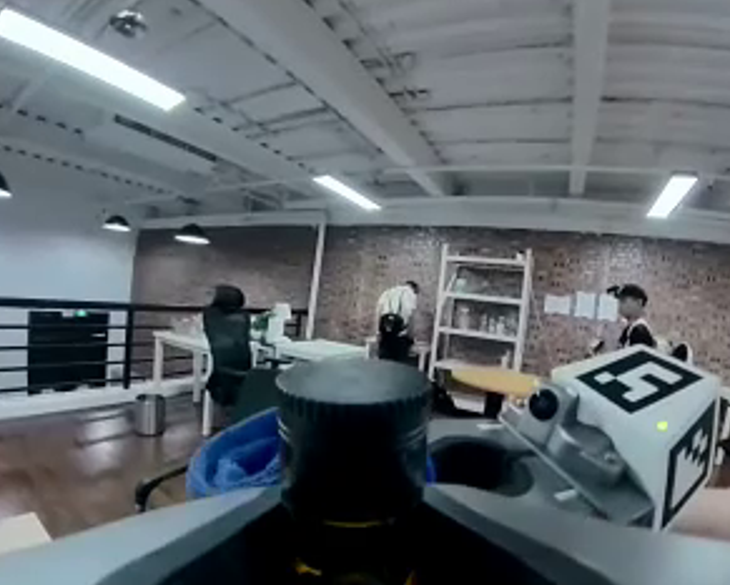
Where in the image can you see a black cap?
(352, 433)

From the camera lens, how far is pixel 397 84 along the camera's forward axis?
109.25 inches

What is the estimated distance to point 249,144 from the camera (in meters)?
4.024

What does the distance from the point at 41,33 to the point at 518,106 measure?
10.683 ft

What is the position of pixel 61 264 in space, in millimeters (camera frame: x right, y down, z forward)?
(-4128, -385, 4250)

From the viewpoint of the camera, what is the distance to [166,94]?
195.9cm

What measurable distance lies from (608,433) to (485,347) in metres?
4.488

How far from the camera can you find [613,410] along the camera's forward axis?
0.163 metres

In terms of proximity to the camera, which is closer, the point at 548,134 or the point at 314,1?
the point at 314,1

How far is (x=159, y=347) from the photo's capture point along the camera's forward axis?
317.7 cm

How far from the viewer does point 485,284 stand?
14.730 ft

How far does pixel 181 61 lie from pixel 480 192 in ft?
12.278

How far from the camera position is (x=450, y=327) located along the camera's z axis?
14.328ft

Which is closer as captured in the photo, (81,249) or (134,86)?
(134,86)

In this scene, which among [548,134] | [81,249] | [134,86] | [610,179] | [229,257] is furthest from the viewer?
[229,257]

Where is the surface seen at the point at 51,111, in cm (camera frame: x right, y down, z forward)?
(-341.8, -202.4, 314.6)

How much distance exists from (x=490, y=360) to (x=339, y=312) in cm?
218.2

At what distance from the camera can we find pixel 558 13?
69.17 inches
